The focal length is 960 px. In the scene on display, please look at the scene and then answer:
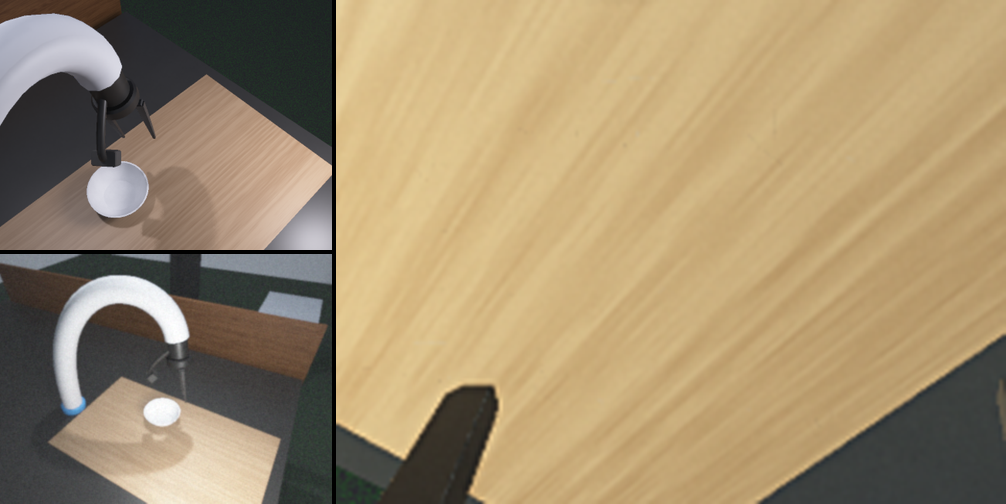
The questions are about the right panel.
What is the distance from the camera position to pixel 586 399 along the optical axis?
14.47 inches

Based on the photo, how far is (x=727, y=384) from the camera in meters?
0.34

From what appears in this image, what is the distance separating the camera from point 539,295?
0.34 m

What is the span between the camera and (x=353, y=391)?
1.342ft

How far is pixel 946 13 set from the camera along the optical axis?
0.22 meters

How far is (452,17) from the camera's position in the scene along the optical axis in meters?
0.27
